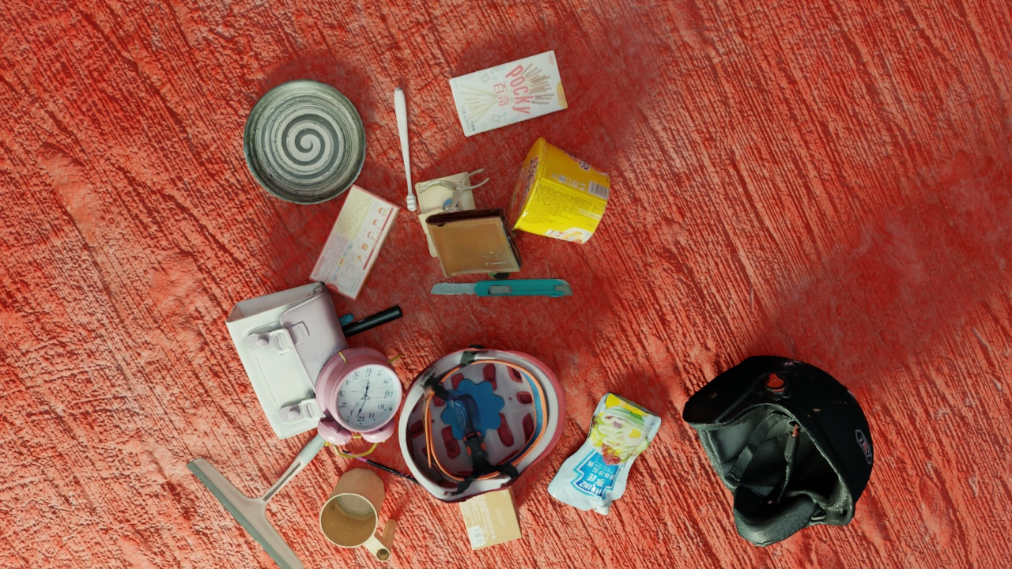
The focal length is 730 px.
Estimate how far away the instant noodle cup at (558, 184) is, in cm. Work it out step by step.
Edge pixels: (544, 138), (514, 229)
Physical size ≈ 13.5 cm
Apparent size = √((544 - 514)² + (229 - 138)²) = 96 px
Depth = focal length · physical size / apparent size = 730 · 13.5 / 96 = 102.7 cm
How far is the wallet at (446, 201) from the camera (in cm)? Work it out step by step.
Edge pixels: (436, 178), (436, 256)
Physical size ≈ 11.6 cm
Apparent size = 256 - 178 = 78 px
Depth = focal length · physical size / apparent size = 730 · 11.6 / 78 = 108.6 cm
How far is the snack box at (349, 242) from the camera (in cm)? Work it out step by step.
Edge pixels: (376, 195), (330, 289)
Physical size ≈ 15.5 cm
Apparent size = √((376 - 330)² + (289 - 195)²) = 105 px
Depth = focal length · physical size / apparent size = 730 · 15.5 / 105 = 107.8 cm
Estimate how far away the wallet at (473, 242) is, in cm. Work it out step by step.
Edge pixels: (432, 241), (515, 241)
Physical size ≈ 11.6 cm
Apparent size = 515 - 432 = 83 px
Depth = focal length · physical size / apparent size = 730 · 11.6 / 83 = 102.0 cm
